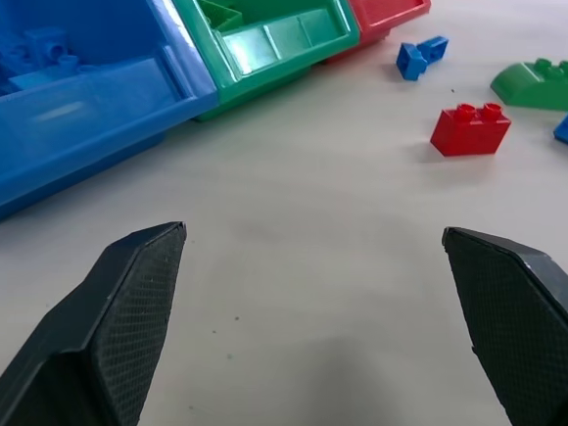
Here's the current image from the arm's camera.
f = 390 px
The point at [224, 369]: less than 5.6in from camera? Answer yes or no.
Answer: yes
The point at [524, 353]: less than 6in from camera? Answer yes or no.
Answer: yes
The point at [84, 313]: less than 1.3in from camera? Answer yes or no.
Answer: no
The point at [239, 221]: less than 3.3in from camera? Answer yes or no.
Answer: no
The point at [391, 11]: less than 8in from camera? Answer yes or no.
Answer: no
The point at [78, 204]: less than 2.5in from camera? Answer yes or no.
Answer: no
